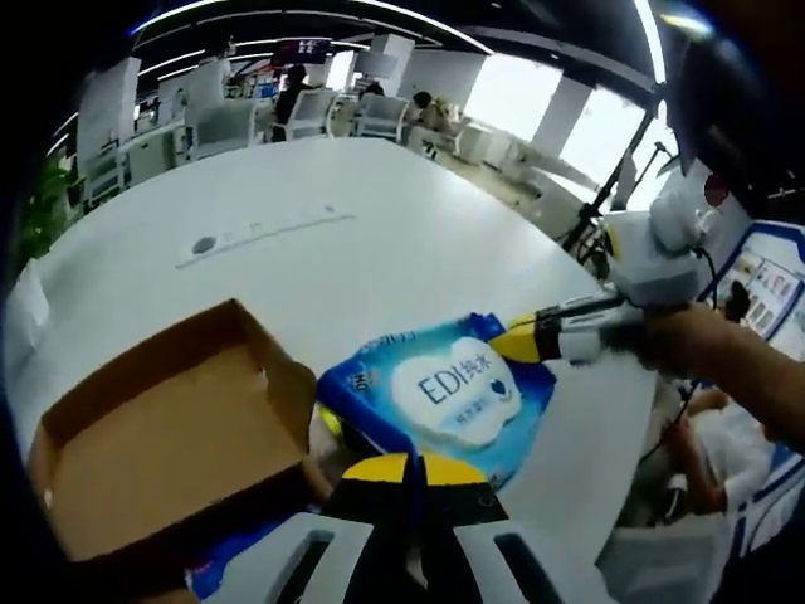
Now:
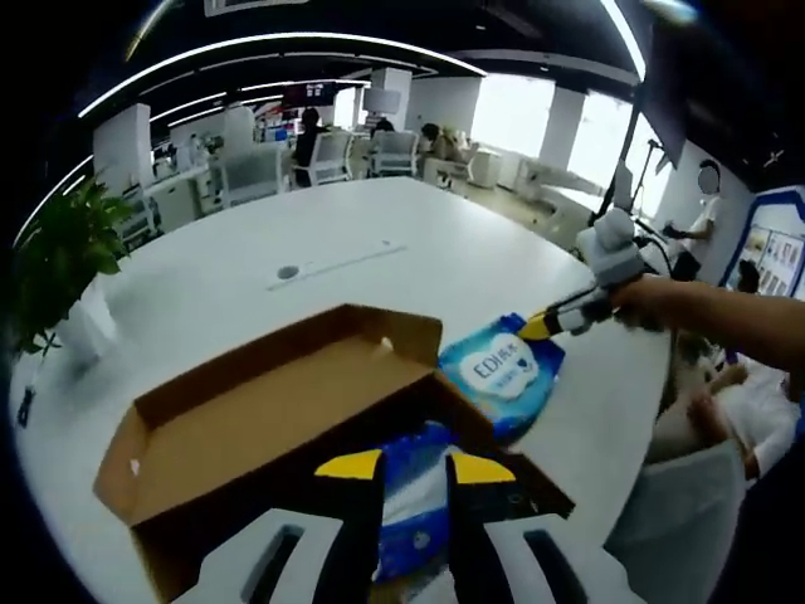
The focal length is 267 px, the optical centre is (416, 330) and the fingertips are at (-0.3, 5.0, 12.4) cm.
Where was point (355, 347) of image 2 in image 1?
[236, 369]
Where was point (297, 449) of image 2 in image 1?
[157, 534]
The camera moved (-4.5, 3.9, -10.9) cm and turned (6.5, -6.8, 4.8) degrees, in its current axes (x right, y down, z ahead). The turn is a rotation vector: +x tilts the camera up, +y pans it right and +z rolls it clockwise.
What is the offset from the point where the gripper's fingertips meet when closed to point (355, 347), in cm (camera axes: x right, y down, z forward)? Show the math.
In image 1: (236, 369)
Lens distortion: too large to triangulate
Depth by eye ≈ 28.2 cm
Right of the camera ≈ -6.6 cm
Down from the camera ≈ 1.8 cm
From the fingertips = (right, down, depth) − fingertips = (-6.6, 1.8, 28.2) − (-0.3, 5.0, 12.4) = (-6.3, -3.2, 15.8) cm
Between the fingers? no
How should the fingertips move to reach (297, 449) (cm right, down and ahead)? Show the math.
In image 1: (157, 534)
Lens distortion: too large to triangulate
Depth by eye ≈ 14.7 cm
Right of the camera ≈ -7.7 cm
Down from the camera ≈ 7.6 cm
From the fingertips = (right, down, depth) − fingertips = (-7.7, 7.6, 14.7) − (-0.3, 5.0, 12.4) = (-7.4, 2.6, 2.3) cm
Between the fingers? no
